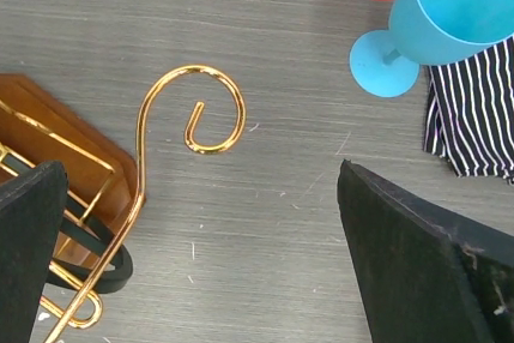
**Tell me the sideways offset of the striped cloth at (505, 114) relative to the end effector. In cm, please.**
right 30.4 cm

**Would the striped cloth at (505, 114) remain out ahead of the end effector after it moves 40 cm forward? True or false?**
false

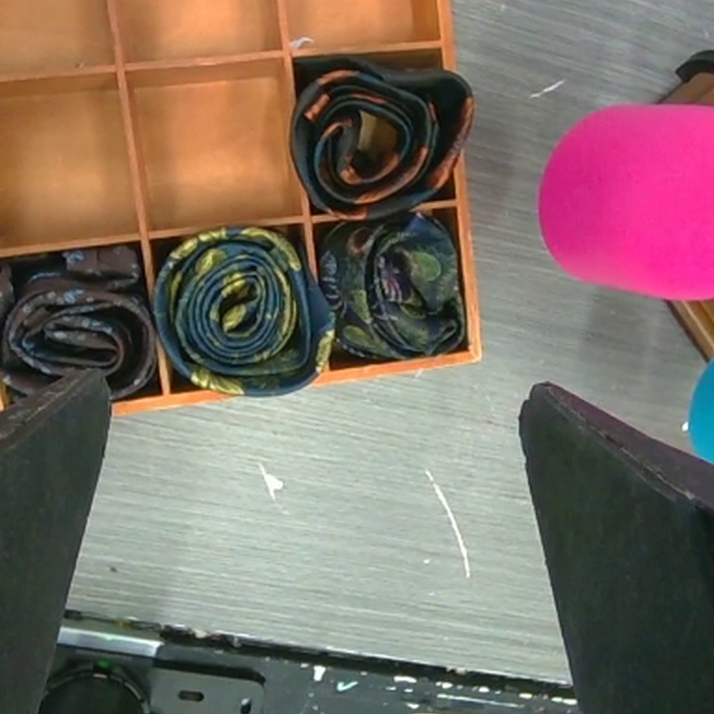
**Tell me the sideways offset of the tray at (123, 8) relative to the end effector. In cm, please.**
left 10.9 cm

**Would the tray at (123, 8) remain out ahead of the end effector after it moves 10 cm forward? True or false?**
true

